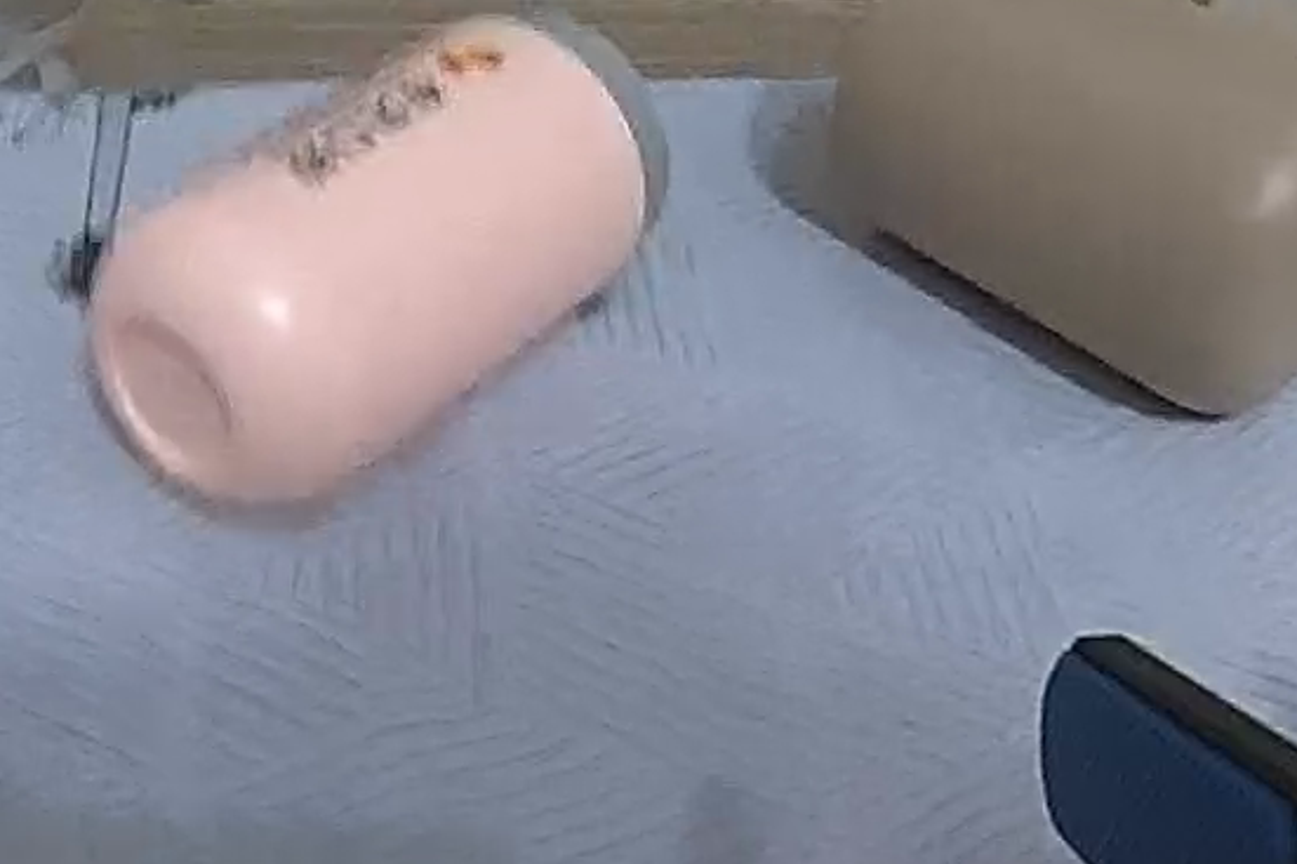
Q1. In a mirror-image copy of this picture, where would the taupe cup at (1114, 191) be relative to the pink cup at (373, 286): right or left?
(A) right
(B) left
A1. B

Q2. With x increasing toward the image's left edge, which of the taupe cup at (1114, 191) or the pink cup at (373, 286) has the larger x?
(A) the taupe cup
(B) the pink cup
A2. B

